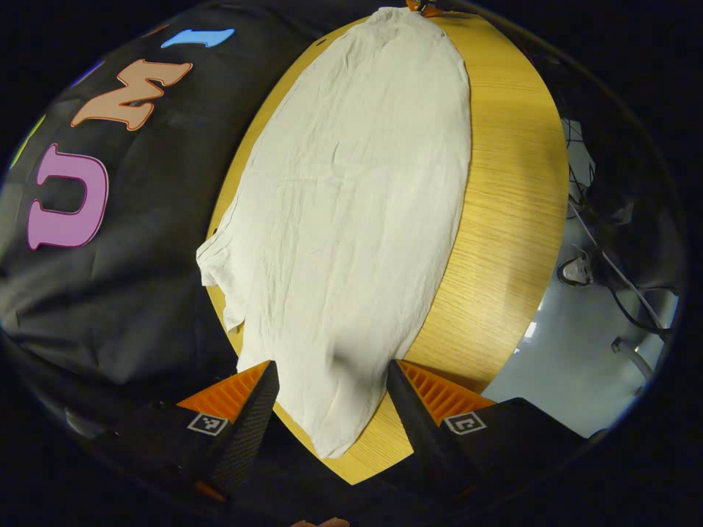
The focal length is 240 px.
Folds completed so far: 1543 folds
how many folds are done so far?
1543 folds are done so far.
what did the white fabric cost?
Can't tell from the photo.
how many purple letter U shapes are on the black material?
There is one purple U.
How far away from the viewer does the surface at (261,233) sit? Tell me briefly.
Approximately 27.1 cm.
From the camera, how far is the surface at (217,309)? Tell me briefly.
Roughly 39.8 cm from the viewpoint.
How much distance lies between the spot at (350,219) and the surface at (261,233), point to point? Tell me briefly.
Looks like 15.2 cm.
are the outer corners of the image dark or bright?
The corners are dark, with heavy vignetting around the round fisheye view.
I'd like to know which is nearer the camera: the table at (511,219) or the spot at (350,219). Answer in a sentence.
The table is nearer the lens.
